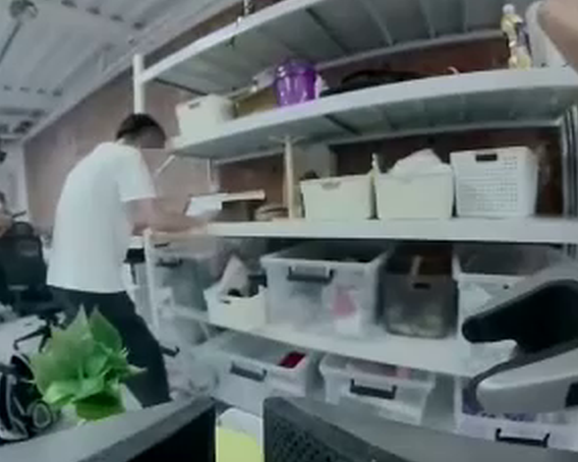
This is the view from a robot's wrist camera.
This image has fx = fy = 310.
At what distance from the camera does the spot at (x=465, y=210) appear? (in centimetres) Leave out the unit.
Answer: 102.2
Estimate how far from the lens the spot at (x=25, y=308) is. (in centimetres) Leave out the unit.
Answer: 189.1
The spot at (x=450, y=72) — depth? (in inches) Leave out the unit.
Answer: 53.5
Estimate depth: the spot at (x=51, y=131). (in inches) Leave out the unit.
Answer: 135.1
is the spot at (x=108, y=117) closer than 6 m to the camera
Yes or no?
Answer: Yes.
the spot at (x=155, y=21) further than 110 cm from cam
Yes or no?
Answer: Yes.
